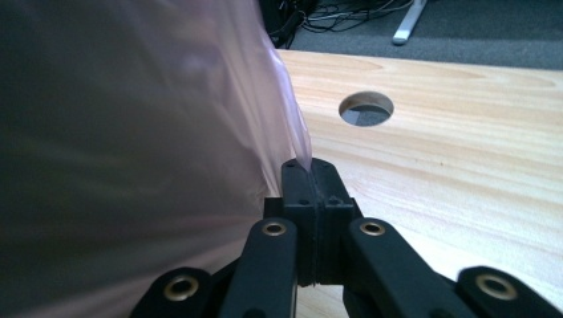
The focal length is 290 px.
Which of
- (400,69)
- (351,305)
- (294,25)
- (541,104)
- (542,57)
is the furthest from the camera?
(294,25)

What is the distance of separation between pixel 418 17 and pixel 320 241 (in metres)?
1.809

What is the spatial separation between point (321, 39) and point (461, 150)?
157.7 cm

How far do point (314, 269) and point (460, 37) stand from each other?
1.669m

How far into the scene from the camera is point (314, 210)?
3.07 inches

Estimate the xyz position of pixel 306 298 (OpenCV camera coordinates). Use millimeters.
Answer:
(15, 85, 176)

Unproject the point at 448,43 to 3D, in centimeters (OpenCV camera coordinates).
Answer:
(80.1, -55.7, 137.2)

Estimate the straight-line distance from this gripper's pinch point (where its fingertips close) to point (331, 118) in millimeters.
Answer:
171

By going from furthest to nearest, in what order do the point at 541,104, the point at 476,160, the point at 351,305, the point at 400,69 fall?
the point at 400,69
the point at 541,104
the point at 476,160
the point at 351,305

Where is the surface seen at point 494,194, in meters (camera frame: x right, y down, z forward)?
(0.144, 0.024, 0.193)

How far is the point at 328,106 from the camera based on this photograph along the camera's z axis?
0.284 meters

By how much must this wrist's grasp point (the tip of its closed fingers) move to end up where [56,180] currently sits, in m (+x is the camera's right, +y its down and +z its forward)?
(-0.109, 0.003, 0.016)

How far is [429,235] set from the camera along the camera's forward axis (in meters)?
0.185

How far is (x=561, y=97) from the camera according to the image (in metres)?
0.234

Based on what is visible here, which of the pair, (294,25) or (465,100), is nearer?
(465,100)

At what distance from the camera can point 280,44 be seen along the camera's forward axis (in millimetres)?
1701

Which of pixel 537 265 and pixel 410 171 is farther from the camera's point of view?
pixel 410 171

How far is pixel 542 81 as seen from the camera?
0.248 m

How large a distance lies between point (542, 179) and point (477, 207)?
0.050 m

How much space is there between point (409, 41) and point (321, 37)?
0.472 metres

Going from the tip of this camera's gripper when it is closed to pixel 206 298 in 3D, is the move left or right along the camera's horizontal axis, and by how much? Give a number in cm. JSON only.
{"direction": "left", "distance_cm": 2.3}

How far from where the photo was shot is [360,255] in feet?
0.203

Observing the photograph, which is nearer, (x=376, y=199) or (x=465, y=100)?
(x=376, y=199)

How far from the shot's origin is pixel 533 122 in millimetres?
224

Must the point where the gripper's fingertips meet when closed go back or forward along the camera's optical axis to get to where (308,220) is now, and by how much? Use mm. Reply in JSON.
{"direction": "back", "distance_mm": 34}

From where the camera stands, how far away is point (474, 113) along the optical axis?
241mm

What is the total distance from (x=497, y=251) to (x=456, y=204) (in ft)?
0.115
